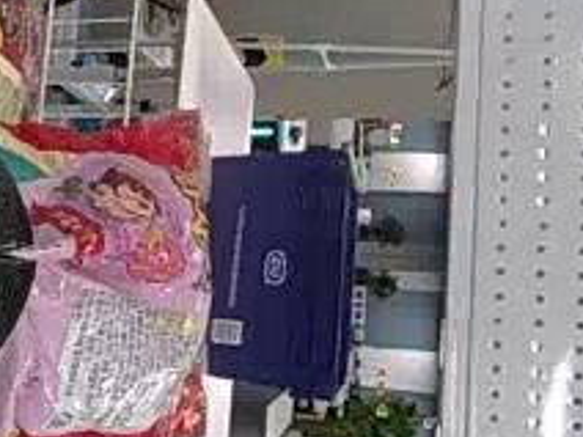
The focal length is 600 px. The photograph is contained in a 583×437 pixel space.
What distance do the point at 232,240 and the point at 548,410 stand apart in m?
0.977

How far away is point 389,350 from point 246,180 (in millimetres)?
8710

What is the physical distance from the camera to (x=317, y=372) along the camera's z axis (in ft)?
4.001

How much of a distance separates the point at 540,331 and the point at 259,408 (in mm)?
6192

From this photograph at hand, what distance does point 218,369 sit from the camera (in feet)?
4.173

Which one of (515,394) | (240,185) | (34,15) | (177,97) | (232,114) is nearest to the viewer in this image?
(515,394)

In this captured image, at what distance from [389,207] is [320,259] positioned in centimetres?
918.5

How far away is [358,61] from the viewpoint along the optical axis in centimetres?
224.6

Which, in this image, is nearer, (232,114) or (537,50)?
(537,50)

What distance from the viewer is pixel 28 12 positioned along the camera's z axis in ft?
1.434

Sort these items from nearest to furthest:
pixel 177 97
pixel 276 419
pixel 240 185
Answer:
pixel 177 97 < pixel 240 185 < pixel 276 419

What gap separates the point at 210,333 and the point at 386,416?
8126 millimetres

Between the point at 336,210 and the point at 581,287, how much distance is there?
875 mm

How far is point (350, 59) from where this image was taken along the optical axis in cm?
224.5

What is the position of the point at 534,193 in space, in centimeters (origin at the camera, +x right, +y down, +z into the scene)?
(16.0, -1.6, 41.5)

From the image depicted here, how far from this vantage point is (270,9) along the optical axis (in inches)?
90.38

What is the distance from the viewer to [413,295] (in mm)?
9883

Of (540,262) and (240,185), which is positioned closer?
(540,262)

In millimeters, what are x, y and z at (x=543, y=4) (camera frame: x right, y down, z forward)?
(170, -146, 431)

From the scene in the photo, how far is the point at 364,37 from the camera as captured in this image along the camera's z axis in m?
2.204

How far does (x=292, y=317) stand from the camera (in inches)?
49.44

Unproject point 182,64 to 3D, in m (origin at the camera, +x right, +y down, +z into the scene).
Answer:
(-0.222, -0.310, 1.206)

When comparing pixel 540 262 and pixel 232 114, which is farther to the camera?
pixel 232 114
